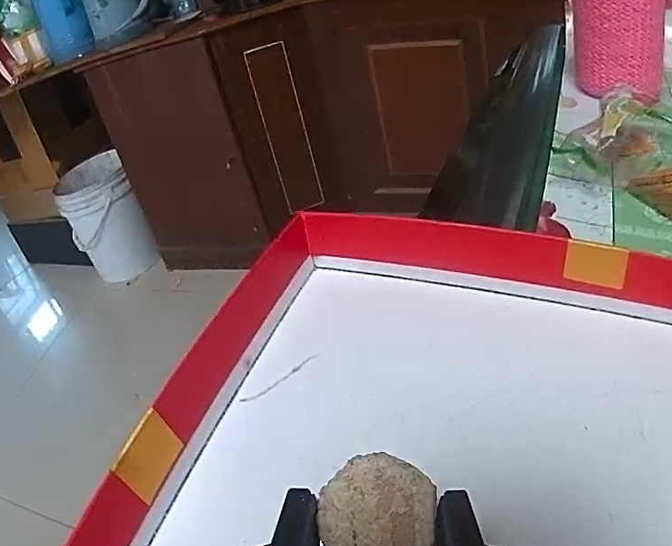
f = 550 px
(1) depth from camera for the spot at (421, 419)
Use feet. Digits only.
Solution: 0.6
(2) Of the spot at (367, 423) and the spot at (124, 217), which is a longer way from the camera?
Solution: spot at (124, 217)
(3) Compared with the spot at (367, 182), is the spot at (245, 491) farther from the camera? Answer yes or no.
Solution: No
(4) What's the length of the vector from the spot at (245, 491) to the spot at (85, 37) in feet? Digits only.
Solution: 4.9
